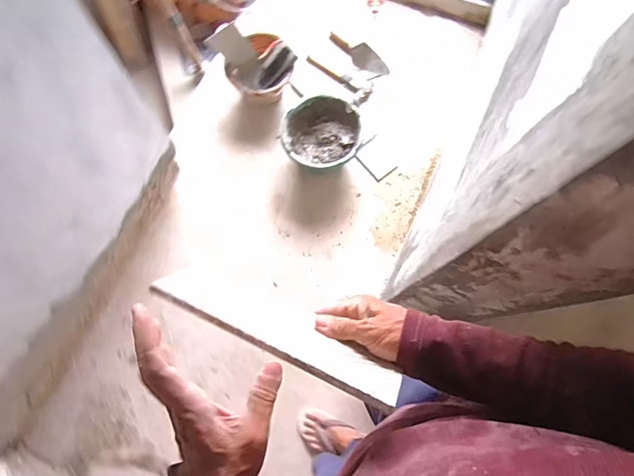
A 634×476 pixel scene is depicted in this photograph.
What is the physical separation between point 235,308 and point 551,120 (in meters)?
1.108

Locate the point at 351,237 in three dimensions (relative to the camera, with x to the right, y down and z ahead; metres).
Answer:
(0.115, -0.002, 1.390)

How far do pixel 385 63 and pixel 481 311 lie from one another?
1.091 m

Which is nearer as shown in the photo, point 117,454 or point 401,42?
point 117,454

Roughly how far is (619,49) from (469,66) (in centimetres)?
124.9

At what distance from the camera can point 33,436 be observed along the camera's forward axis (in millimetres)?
1201

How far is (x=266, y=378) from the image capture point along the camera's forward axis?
334 millimetres

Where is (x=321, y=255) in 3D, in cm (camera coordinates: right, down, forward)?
(1.1, 5.8, 137.9)

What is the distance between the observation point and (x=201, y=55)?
1.641 m

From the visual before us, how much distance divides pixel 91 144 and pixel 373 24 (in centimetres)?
114.6

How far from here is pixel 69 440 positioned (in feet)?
3.995

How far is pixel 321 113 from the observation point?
135.7cm

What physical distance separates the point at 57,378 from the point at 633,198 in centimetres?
149.4

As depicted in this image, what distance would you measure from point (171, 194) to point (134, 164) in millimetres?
298

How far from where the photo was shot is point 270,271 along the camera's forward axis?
1.348 metres

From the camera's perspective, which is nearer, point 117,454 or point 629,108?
point 629,108

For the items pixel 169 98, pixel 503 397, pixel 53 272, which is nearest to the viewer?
pixel 503 397

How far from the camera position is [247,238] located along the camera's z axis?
4.539 ft

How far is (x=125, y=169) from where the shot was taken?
109.5 cm

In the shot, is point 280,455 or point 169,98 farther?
point 169,98

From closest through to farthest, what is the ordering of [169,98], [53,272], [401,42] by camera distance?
[53,272] < [401,42] < [169,98]

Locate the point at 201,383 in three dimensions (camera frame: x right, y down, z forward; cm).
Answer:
(-37.5, 47.0, 130.4)

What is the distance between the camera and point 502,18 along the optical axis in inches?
51.68
